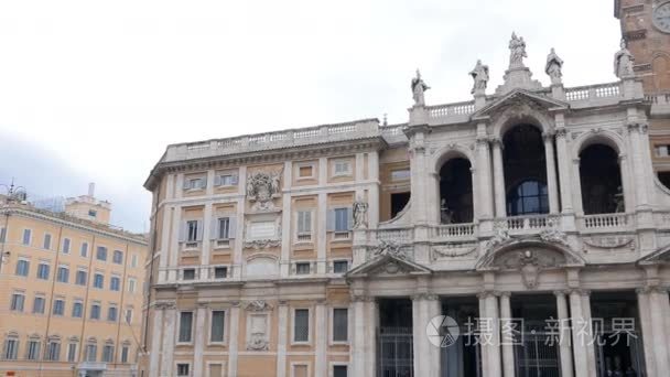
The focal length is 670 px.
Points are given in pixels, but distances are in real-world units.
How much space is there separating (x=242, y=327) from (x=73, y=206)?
127 feet

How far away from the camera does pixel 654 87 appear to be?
38.3 metres

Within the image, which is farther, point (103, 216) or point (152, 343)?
point (103, 216)

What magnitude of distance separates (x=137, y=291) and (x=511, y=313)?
42.6m

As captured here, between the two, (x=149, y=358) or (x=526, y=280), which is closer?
(x=526, y=280)

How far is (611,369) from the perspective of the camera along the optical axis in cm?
3200

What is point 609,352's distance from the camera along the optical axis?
3244cm

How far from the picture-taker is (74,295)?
58.2 m

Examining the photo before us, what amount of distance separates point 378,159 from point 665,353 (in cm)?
1689

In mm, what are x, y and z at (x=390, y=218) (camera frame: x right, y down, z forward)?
(3044, 1658, 36719)

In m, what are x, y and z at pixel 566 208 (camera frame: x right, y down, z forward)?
(10.66, 0.94, 30.86)

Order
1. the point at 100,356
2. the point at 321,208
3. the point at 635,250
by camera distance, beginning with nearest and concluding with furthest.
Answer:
the point at 635,250
the point at 321,208
the point at 100,356

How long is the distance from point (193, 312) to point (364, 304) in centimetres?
1110

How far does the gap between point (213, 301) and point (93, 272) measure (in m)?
27.0

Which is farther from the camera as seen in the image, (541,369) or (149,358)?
(149,358)

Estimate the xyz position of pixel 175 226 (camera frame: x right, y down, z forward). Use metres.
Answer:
(-9.65, 2.30, 40.69)

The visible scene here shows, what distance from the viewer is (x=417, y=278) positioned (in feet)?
106

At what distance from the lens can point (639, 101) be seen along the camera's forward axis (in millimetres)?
31125

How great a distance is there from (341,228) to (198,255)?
29.4 ft

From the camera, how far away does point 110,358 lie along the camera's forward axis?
61.3 metres

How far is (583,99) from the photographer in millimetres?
32562

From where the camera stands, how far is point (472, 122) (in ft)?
111

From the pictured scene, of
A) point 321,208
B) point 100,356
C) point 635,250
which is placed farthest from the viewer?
point 100,356
